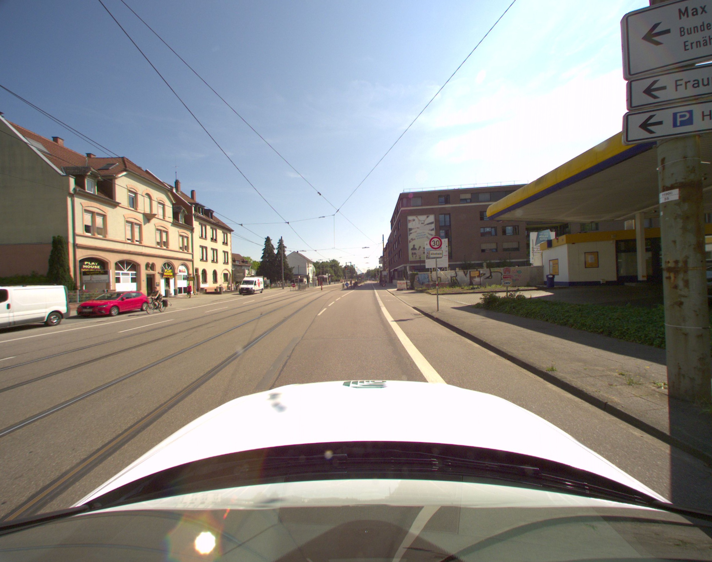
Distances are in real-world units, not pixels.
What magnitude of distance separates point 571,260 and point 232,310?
22.2m

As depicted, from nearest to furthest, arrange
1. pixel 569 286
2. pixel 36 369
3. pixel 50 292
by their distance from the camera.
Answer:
pixel 36 369
pixel 50 292
pixel 569 286

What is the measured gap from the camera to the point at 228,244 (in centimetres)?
4818

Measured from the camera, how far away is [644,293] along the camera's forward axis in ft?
44.2

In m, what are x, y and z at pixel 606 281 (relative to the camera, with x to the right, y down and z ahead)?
(15.96, 0.16, 17.31)

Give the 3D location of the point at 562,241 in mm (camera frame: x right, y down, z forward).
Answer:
(14122, -2657, 18683)

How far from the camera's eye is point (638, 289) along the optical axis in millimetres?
14638

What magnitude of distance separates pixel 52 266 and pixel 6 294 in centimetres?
1168

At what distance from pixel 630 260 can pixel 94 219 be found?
41.0 m

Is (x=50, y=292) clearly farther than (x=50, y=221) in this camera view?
No

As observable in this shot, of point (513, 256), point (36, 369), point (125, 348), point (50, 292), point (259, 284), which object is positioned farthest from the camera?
point (513, 256)

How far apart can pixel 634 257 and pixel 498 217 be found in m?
9.20

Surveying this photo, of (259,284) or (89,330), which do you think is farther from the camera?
(259,284)

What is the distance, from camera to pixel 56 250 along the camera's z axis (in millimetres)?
19978

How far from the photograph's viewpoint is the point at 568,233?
1792 centimetres

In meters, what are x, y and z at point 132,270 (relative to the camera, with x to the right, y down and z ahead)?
(-23.43, -0.88, 27.33)

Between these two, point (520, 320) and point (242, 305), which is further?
point (242, 305)

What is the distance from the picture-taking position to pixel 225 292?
4007cm

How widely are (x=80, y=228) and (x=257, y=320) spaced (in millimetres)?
22488

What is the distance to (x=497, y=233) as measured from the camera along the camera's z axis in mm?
48148

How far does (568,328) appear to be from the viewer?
22.8 feet

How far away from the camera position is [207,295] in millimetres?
36970

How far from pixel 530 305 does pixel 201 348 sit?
1037 cm
